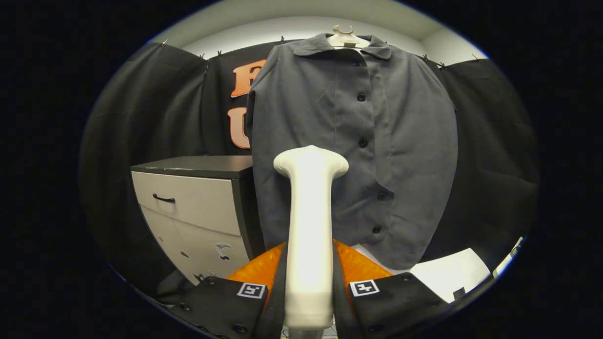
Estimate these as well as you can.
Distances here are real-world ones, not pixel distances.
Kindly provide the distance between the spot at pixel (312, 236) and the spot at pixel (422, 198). 10.2 inches
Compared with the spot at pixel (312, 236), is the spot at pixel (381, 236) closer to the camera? no
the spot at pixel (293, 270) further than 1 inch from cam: yes
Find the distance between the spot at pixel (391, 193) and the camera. 10.1 inches
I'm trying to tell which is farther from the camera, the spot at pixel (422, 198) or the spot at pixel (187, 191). the spot at pixel (187, 191)
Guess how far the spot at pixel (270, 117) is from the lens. 11.1 inches
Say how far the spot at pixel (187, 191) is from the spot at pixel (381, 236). 18.2 inches
